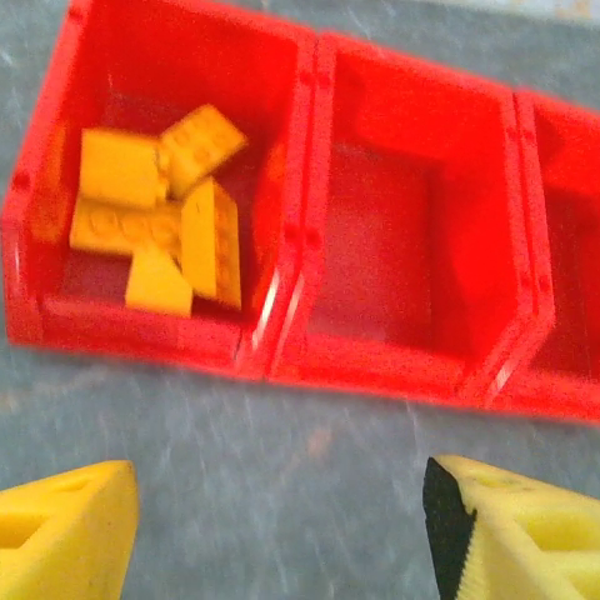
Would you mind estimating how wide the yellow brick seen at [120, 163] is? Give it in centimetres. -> Approximately 4.0 cm
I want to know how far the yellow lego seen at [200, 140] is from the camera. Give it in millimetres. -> Approximately 282 mm
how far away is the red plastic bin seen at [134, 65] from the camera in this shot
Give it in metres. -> Approximately 0.277 m
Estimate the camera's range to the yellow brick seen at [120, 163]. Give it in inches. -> Approximately 9.9 in
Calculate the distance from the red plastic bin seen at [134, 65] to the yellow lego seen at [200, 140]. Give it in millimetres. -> Approximately 56 mm
